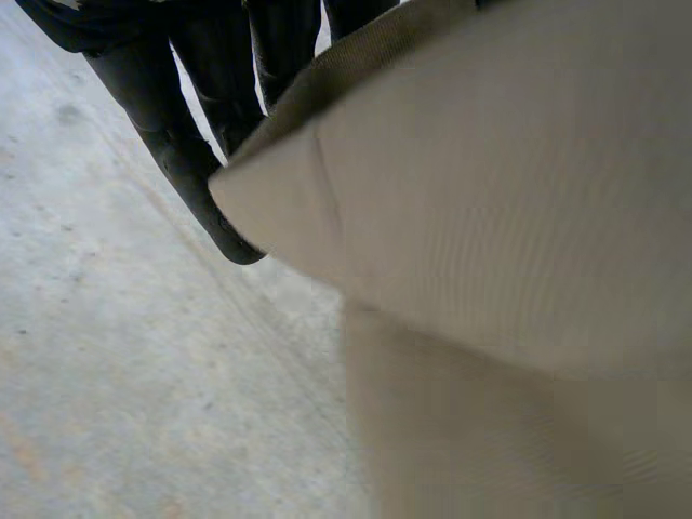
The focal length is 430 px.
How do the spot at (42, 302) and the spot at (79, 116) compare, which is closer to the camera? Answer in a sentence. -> Of the spot at (42, 302) and the spot at (79, 116), the lower depth value goes to the spot at (42, 302).
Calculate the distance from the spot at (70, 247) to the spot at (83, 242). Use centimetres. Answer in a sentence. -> The distance separating the spot at (70, 247) and the spot at (83, 242) is roughly 1.9 centimetres.
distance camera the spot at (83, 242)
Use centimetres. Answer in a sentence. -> The camera sees the spot at (83, 242) at a depth of 66.6 centimetres.
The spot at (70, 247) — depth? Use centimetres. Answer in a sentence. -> The distance from the camera to the spot at (70, 247) is 66.0 centimetres.
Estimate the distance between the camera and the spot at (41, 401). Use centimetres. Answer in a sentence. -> The distance between the lens and the spot at (41, 401) is 58.5 centimetres.
